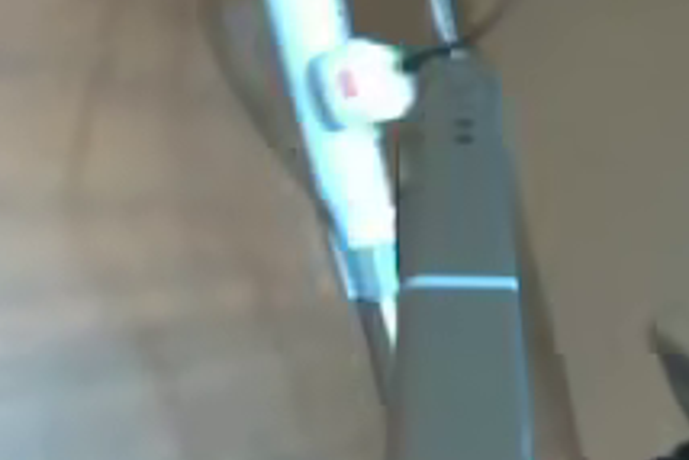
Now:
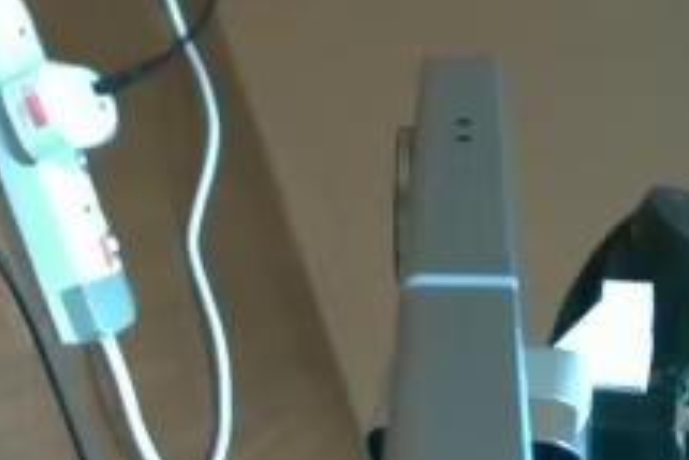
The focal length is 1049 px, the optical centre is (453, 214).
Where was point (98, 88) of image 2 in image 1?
[399, 67]
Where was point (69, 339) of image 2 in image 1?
[351, 293]
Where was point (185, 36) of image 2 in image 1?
[448, 34]
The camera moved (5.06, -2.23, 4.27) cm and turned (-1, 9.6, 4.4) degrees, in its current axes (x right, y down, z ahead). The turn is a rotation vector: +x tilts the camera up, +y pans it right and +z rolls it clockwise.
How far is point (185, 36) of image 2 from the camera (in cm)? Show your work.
In image 1: (448, 34)
Lens distortion: small
Without the rotation = (448, 34) rotated by (1, -9.6, -4.4) degrees = (255, 20)
Parallax in x = 255 − 185 = 70 px
Pixels from centre = 255 − 453 = -198 px
Depth = (focal length × move right − pixels from centre × move ahead) ÷ parallax = (1049 × 5.06 − (-198) × 4.27) ÷ 70 = (5307.94 − (-845.46)) ÷ 70 = 6153.4 ÷ 70 = 87.9 cm
